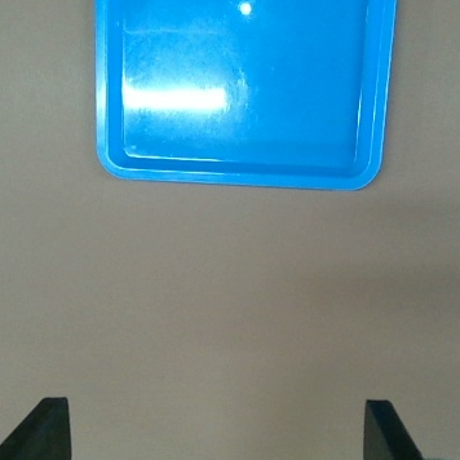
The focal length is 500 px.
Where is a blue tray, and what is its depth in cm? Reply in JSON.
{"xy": [242, 52], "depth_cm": 58.9}
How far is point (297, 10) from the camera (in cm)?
57.7
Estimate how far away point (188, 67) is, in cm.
59.5
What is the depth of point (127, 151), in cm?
61.6
